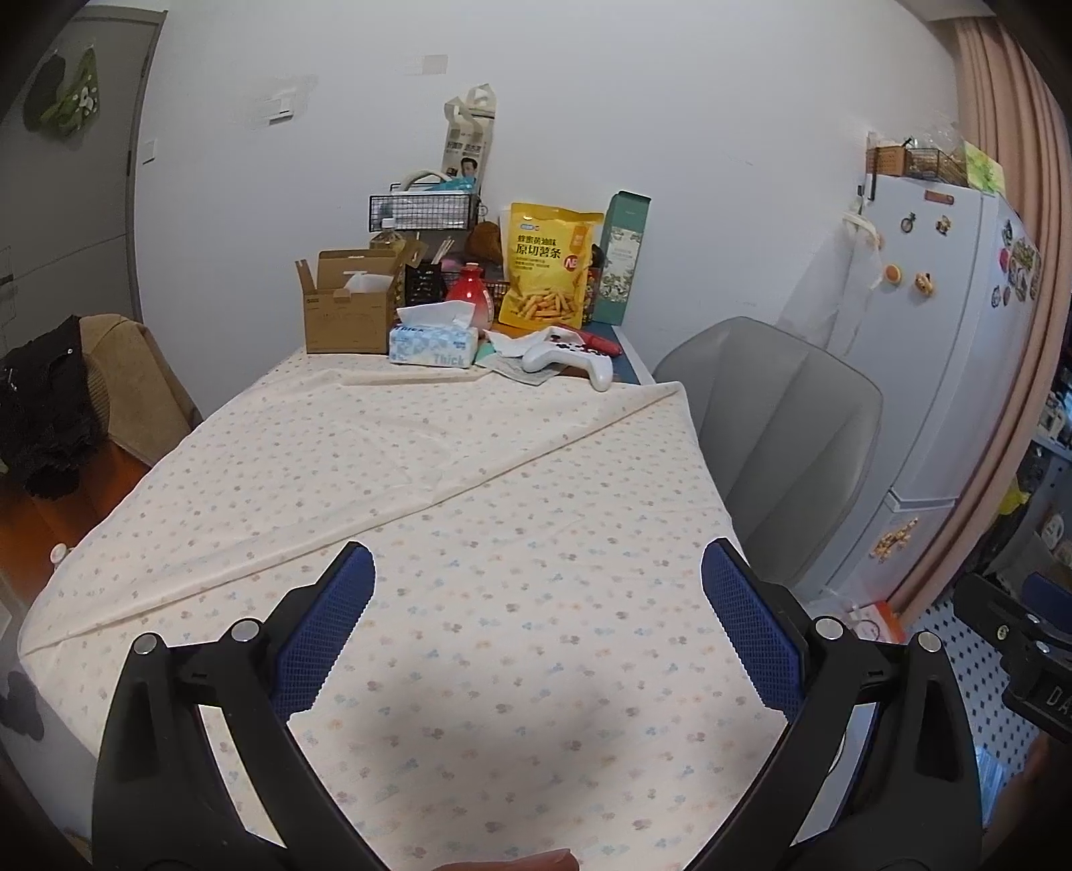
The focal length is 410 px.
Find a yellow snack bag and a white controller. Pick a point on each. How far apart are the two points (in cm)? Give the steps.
Yellow snack bag: pixel (549, 255), depth: about 84.1 cm
White controller: pixel (597, 364), depth: about 67.4 cm
Gap in the image plane: about 27.9 cm
Depth gap = 84.1 - 67.4 = 16.7 cm
Distance = sqrt(gap in the image plane^2 + depth gap^2) = sqrt(27.9^2 + 16.7^2) = 32.5 cm
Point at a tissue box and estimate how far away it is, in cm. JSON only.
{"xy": [422, 346], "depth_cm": 64.2}
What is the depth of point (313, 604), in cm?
7.7
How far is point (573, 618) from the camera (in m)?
0.304
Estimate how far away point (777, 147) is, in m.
0.831
